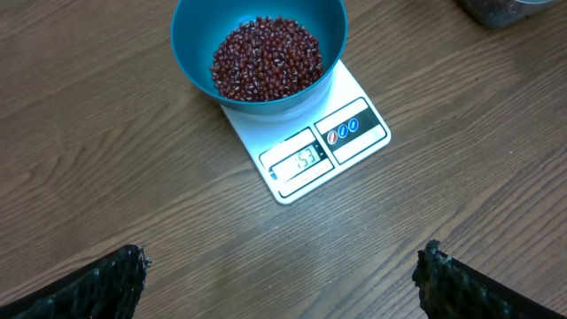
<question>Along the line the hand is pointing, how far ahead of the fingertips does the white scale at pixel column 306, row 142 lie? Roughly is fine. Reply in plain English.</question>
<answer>Depth-wise, along the approach, the white scale at pixel column 306, row 142 lies in front of the fingers by 23 centimetres.</answer>
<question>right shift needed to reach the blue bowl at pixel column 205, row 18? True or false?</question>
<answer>False.</answer>
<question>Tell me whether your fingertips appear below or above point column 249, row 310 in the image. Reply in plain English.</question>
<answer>In the image, the fingertips are above point column 249, row 310.</answer>
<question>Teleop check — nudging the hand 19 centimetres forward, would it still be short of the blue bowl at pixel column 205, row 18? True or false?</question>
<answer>True.</answer>
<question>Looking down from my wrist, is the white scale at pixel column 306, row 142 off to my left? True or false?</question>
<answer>False.</answer>
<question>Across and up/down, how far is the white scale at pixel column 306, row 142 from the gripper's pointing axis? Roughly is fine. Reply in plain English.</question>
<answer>Aligning the claw with the white scale at pixel column 306, row 142 in the tool frame takes 2 centimetres right and 5 centimetres down.</answer>
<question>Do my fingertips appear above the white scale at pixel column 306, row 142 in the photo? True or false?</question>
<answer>False.</answer>
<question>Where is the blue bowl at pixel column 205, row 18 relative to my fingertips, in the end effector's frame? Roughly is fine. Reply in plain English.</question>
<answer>Measured from the fingertips in the gripper frame, the blue bowl at pixel column 205, row 18 lies 8 centimetres left, 7 centimetres up and 27 centimetres forward.</answer>
